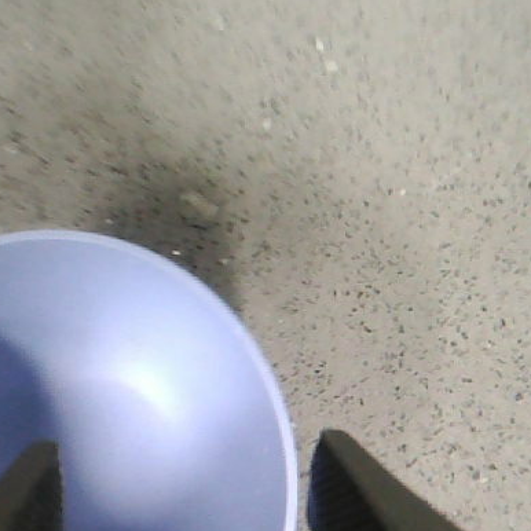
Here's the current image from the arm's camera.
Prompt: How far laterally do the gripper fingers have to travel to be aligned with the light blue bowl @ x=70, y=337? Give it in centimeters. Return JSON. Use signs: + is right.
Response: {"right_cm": -4.4}

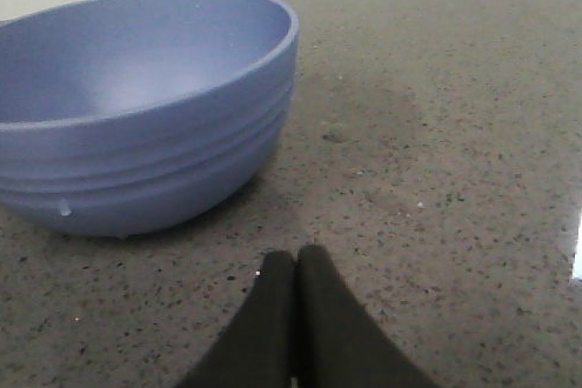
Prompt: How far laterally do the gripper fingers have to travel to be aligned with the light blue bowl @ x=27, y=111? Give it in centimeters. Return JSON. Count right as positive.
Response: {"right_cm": -12.7}

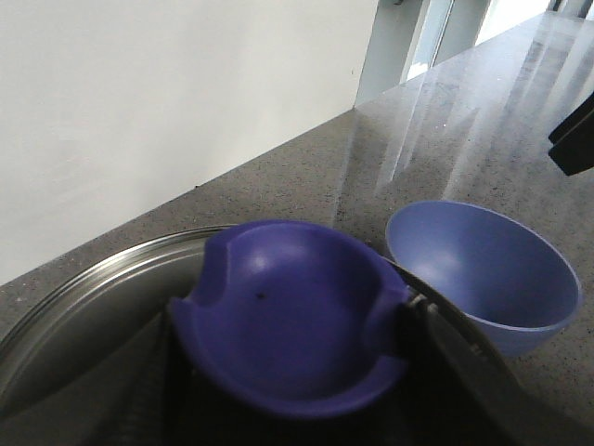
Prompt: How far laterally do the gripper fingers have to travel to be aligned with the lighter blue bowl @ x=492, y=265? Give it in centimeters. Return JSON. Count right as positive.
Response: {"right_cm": 17.6}

